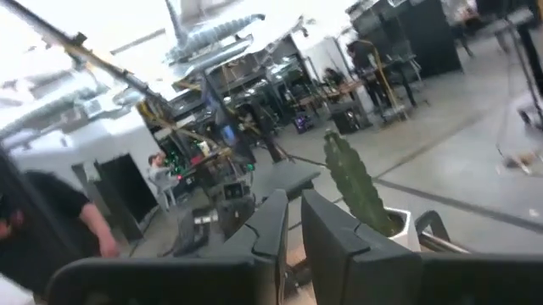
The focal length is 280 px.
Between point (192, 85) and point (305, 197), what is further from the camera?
point (192, 85)

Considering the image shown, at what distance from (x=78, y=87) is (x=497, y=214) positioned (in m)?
5.51

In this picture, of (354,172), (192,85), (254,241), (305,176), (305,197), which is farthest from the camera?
(192,85)

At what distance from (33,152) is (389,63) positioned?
6141mm

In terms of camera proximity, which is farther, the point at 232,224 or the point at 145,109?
the point at 145,109

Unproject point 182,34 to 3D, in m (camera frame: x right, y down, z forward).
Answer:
(-1.425, -1.986, 4.529)

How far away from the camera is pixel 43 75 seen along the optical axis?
4.14m

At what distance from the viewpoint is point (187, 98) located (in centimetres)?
532.2

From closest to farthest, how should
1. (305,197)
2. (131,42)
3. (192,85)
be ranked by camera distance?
1. (305,197)
2. (131,42)
3. (192,85)

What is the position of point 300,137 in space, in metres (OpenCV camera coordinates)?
(0.617, -0.324, 5.380)

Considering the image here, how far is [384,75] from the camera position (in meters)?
4.80

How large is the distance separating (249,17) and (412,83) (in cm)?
316.1

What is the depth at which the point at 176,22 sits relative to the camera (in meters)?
4.29

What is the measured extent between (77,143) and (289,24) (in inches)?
176.24

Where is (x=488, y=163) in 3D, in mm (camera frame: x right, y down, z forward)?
(1826, 73, 2269)

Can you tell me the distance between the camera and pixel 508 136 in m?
2.48

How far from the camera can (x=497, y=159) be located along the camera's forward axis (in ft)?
7.41

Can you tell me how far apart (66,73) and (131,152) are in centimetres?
160.2

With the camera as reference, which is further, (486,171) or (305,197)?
(486,171)

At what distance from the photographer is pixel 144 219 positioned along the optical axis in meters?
4.82

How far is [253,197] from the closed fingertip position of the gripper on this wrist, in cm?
48.3

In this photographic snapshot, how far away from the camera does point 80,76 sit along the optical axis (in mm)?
4437

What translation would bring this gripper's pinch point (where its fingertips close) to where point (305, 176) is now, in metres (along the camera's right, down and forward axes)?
(0.134, 0.069, 0.973)

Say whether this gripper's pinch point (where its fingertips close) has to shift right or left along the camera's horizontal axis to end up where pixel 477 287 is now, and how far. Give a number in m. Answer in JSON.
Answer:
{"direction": "right", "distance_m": 0.017}

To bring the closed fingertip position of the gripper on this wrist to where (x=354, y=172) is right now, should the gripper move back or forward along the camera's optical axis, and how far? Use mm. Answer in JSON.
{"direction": "forward", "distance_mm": 424}

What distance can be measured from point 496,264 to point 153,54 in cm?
533.9

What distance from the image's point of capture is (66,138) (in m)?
4.63
